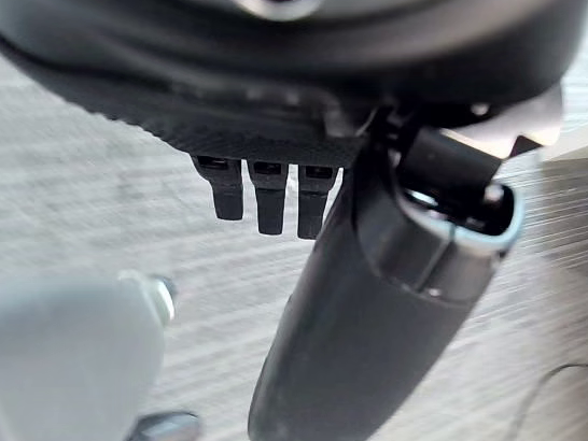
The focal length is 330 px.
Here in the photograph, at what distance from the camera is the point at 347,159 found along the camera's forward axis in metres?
0.078

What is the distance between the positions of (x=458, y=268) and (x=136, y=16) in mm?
64

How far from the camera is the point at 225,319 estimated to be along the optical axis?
1.936 feet

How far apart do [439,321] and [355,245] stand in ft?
0.083

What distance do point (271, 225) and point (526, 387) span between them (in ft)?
3.189

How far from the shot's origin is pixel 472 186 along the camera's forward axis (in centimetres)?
6.0

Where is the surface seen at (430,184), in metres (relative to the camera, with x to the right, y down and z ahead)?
(0.026, -0.007, 0.061)

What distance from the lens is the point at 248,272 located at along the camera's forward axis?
60.3 cm

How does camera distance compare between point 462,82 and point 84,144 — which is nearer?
point 462,82

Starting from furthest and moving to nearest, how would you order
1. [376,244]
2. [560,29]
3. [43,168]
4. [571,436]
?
[571,436] → [43,168] → [376,244] → [560,29]

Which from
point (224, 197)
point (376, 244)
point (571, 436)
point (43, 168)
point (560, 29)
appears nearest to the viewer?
point (560, 29)

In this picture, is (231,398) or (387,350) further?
(231,398)

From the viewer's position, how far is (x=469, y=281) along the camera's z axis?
0.061m

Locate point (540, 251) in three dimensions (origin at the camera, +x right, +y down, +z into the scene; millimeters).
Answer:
(679, 84, 835)

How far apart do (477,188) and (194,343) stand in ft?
1.972

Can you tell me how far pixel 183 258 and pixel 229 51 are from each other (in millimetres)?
568

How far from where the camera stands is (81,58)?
52 millimetres

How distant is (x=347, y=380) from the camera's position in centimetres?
8.0

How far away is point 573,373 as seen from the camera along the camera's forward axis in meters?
0.810

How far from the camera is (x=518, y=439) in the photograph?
29.82 inches

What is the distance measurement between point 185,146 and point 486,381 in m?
0.952

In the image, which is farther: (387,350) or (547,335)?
(547,335)

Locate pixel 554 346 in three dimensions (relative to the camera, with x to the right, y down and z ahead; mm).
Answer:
(711, 346, 809)
